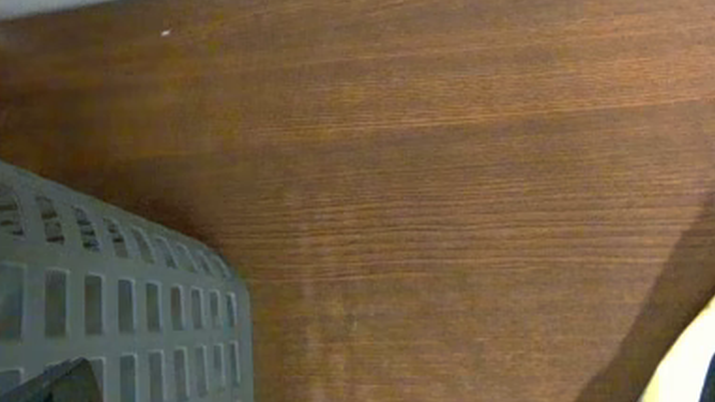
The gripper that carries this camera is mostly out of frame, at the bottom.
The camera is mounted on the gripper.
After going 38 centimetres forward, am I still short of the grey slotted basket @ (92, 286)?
No.
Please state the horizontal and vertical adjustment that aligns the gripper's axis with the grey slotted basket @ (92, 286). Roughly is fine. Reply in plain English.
The sideways and vertical offset from the gripper's axis to the grey slotted basket @ (92, 286) is 15 centimetres left and 10 centimetres down.
